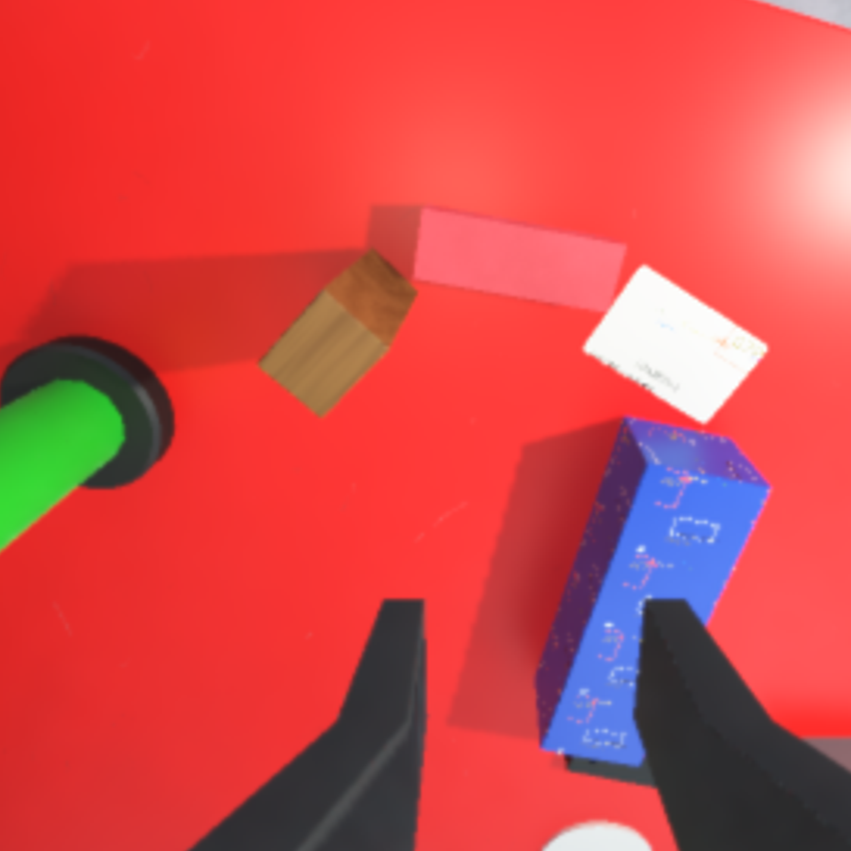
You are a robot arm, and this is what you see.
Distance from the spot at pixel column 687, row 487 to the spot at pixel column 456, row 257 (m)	0.161
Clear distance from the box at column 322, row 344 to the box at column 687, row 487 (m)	0.136
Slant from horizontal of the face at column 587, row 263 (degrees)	0
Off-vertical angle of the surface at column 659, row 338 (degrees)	90
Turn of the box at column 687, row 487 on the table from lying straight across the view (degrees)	80
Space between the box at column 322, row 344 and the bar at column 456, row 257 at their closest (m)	0.008
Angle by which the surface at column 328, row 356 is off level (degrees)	0
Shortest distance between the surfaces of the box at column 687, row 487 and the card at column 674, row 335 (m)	0.006
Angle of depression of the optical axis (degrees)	65
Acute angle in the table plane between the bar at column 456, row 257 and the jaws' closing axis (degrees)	9
